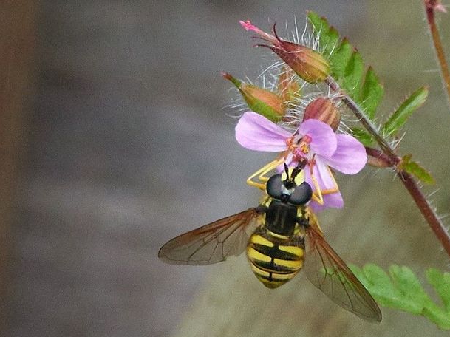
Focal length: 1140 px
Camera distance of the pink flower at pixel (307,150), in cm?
11.4 centimeters
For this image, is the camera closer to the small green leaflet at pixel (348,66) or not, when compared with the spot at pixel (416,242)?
Yes
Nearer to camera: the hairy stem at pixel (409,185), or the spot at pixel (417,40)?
The hairy stem at pixel (409,185)
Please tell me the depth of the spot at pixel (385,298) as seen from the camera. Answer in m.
0.118 meters
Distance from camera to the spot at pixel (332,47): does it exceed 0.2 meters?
No
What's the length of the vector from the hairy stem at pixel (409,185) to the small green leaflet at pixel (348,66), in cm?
1.4 centimeters
